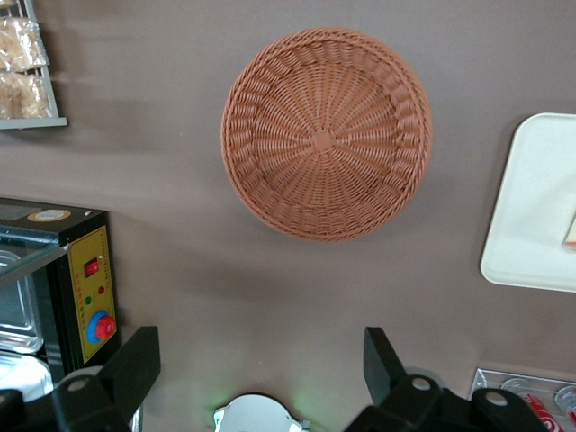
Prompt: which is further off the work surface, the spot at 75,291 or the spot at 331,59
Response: The spot at 75,291 is higher.

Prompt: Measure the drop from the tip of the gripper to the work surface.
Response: The tips are 41.5 cm up.

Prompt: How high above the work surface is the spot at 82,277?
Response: Its height is 8.8 cm.

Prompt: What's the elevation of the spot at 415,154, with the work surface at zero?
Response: It's 4.4 cm up.

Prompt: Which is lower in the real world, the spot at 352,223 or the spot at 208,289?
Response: It's the spot at 208,289.

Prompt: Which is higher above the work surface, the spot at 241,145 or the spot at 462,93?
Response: The spot at 241,145 is higher.

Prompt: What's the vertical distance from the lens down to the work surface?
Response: It's 55.0 cm up.

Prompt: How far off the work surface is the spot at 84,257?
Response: It's 7.7 cm up.

